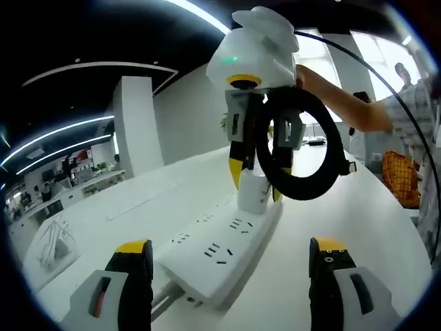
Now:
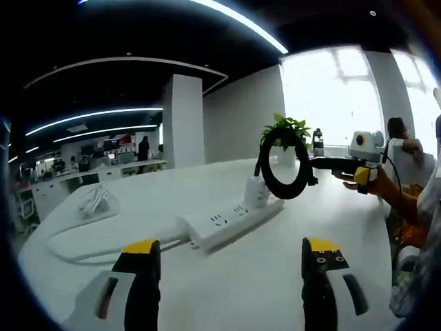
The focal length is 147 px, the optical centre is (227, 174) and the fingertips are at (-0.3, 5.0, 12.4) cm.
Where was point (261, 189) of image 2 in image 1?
[264, 188]
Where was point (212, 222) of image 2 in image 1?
[211, 260]
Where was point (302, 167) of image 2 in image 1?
[329, 147]
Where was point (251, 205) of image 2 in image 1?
[250, 212]
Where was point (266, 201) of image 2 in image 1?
[266, 204]
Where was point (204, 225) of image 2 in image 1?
[202, 271]
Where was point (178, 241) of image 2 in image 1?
[167, 297]
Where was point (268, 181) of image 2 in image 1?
[271, 176]
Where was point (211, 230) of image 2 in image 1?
[215, 279]
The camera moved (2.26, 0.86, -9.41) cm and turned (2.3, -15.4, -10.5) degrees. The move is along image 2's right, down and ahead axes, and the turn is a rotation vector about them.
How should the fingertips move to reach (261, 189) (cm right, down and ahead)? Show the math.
Same point in image 1: (264, 188)
Lens distortion: small
Without the rotation = (264, 188) rotated by (-2.3, 15.4, 10.5) degrees = (306, 207)
Disparity in x = 306 - 261 = 45 px
Pixels from centre = 306 - 227 = 79 px
Depth = (focal length * move right - pixels from centre * move ahead) / disparity = (147 * 2.26 - 79 * (-9.41)) / 45 = (332.22 - (-743.39)) / 45 = 1075.61 / 45 = 23.9 cm
Right of the camera ~ 5.6 cm
Down from the camera ~ 2.6 cm
Offset = (right, down, depth) - fingertips = (5.6, 2.6, 23.9) - (-0.3, 5.0, 12.4) = (5.9, -2.4, 11.5) cm
Is that point where the fingertips would close? no
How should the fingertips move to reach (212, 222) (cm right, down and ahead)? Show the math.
Same point in image 1: (211, 260)
Lens distortion: too large to triangulate
Depth by eye ~ 20.3 cm
Right of the camera ~ -2.2 cm
Down from the camera ~ 6.9 cm
Offset = (right, down, depth) - fingertips = (-2.2, 6.9, 20.3) - (-0.3, 5.0, 12.4) = (-1.9, 1.9, 7.9) cm
Is that point where the fingertips would close? no
